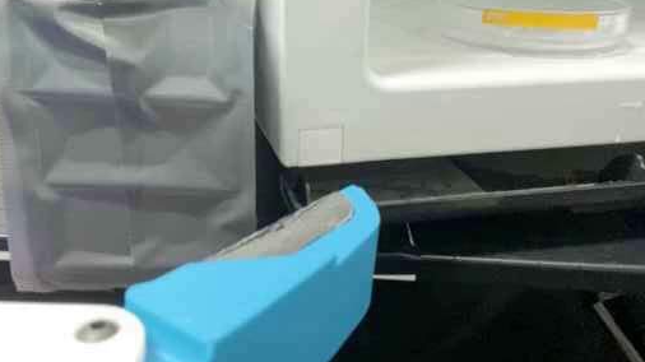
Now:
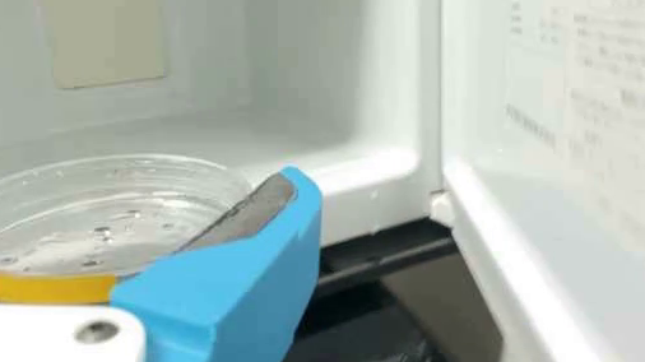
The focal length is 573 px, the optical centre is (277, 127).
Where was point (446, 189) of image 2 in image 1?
out of view
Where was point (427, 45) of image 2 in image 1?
out of view
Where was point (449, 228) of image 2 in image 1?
out of view
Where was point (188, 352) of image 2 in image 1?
on the gripper
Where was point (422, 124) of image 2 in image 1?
out of view
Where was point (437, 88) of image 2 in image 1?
out of view
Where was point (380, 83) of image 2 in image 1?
out of view
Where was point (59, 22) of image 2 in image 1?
out of view
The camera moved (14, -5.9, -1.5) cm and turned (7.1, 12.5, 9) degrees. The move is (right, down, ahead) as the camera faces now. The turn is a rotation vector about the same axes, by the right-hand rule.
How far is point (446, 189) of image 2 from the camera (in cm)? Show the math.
Match in image 1: out of view, so can't triangulate
Depth ≈ 35.7 cm
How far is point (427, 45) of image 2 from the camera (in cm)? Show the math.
Match in image 1: out of view, so can't triangulate
Depth ≈ 35.1 cm
